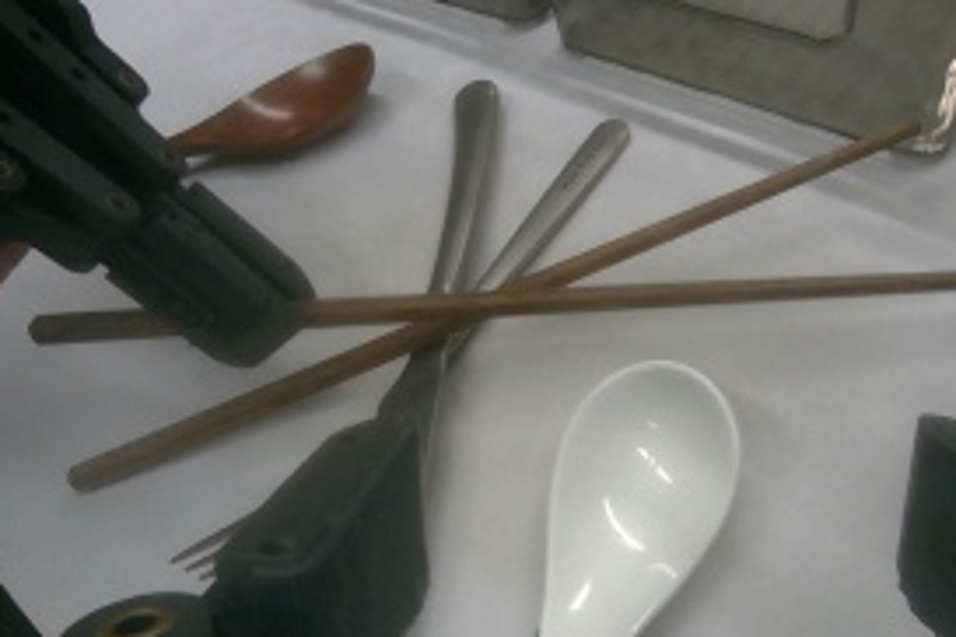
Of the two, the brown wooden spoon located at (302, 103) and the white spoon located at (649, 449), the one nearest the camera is the white spoon.
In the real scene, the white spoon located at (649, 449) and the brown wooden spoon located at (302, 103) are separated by 19.4 cm, point to point.
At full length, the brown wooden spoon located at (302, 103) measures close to 7.1 cm.
